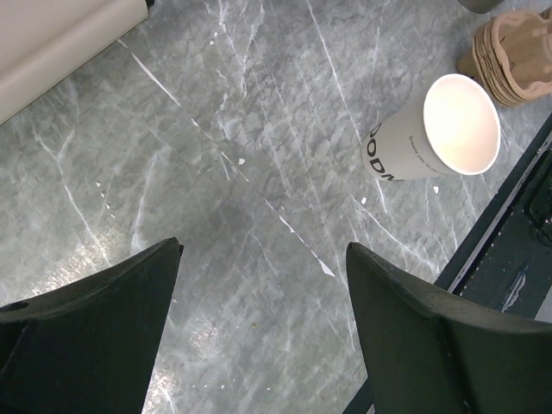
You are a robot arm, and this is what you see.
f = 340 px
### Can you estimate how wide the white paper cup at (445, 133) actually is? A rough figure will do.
75 mm

